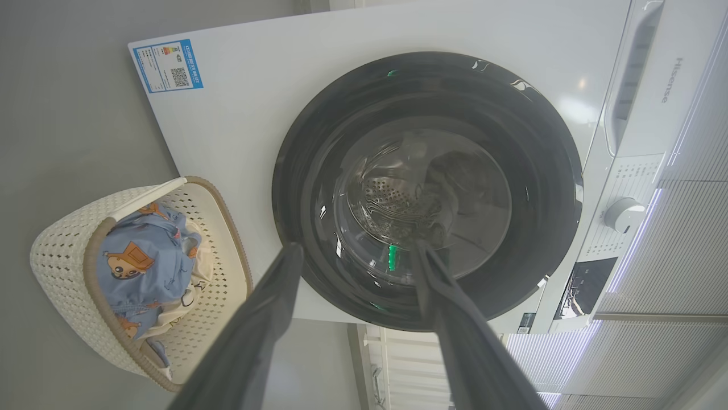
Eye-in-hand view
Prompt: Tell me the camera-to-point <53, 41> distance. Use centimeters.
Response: Approximately 33.6 cm

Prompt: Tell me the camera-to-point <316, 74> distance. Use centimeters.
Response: Approximately 39.1 cm

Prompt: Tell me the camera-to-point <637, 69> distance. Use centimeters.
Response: Approximately 32.5 cm

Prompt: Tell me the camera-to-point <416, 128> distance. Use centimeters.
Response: Approximately 41.2 cm

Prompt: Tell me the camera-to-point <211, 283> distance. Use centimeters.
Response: Approximately 53.4 cm

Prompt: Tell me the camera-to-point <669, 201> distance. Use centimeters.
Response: Approximately 115.0 cm

